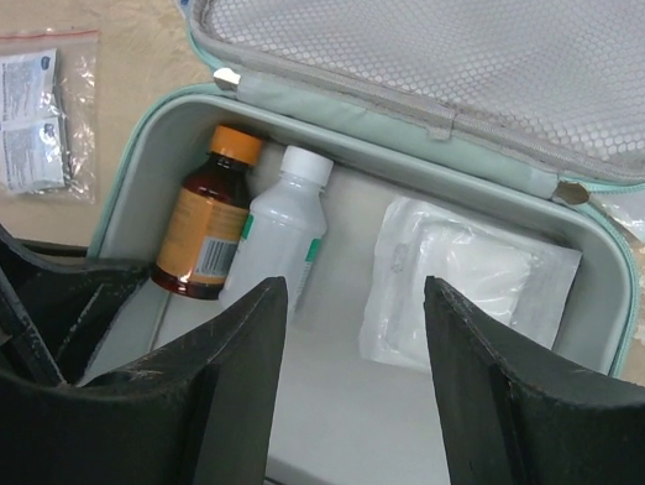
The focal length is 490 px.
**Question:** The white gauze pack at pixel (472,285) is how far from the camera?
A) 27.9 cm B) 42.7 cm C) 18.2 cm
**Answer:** A) 27.9 cm

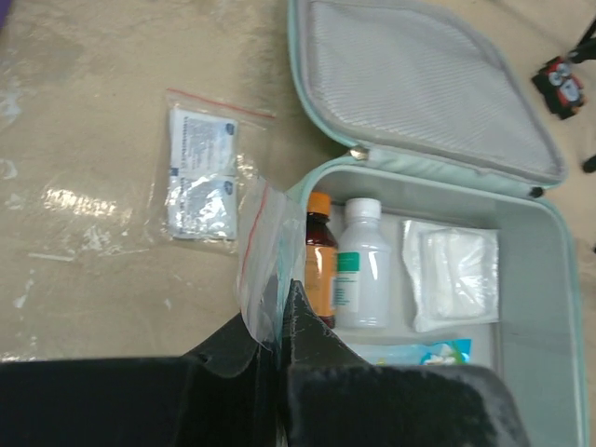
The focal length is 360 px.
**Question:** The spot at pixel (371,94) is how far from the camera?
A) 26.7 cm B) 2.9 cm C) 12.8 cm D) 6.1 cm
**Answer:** A) 26.7 cm

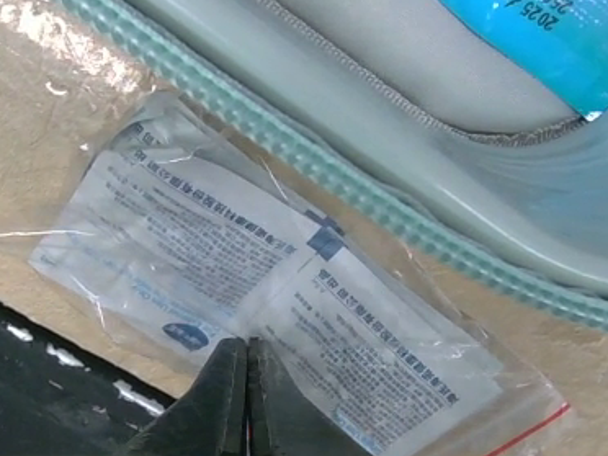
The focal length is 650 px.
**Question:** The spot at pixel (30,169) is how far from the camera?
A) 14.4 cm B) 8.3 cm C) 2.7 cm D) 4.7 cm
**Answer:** A) 14.4 cm

